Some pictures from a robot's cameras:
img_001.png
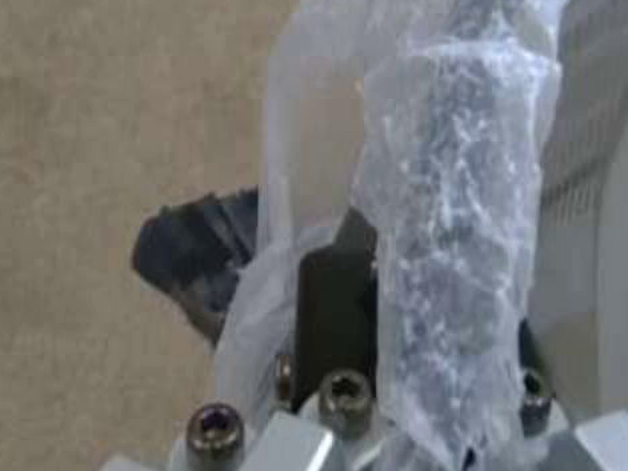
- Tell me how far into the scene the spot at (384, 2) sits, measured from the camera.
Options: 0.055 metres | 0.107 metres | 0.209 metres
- 0.107 metres
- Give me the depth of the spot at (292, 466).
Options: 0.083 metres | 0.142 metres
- 0.083 metres
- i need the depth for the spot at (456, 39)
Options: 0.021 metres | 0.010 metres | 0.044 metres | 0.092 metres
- 0.092 metres
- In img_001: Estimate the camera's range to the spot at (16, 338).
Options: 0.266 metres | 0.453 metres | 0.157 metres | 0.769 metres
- 0.453 metres
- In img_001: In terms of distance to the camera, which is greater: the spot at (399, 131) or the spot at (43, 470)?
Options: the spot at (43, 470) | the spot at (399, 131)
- the spot at (43, 470)
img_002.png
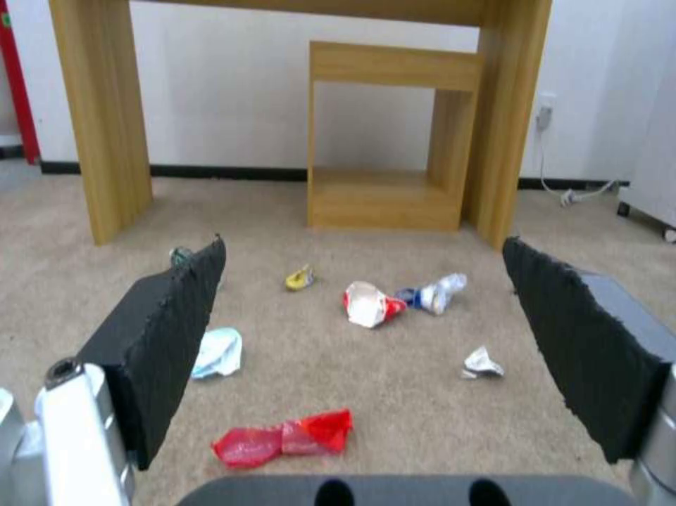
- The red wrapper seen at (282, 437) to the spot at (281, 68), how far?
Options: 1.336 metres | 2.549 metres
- 1.336 metres
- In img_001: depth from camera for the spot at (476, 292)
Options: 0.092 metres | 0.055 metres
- 0.092 metres
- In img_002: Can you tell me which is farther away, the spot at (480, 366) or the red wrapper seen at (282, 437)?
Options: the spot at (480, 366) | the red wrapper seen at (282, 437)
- the spot at (480, 366)
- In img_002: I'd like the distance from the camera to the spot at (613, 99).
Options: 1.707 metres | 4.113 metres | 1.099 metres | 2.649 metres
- 1.707 metres
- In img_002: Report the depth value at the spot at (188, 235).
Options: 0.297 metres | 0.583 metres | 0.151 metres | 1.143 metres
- 1.143 metres
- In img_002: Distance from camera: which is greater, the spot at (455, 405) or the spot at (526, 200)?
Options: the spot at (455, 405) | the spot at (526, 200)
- the spot at (526, 200)
